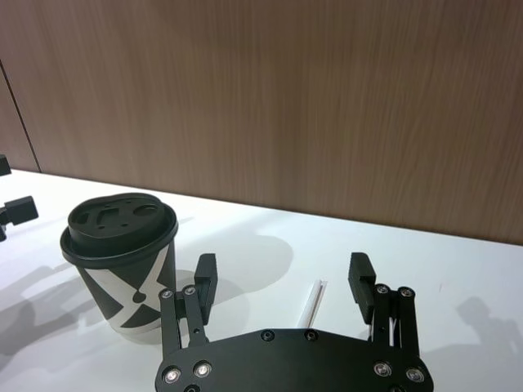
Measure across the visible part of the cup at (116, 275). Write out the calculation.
Real size ≈ 11.6 cm
Endpoints: (114, 327), (120, 194)
Size in the image = √((120 − 114)² + (327 − 194)²) = 133 px
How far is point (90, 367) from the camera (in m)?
0.257
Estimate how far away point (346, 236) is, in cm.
40.8
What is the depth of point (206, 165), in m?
0.479
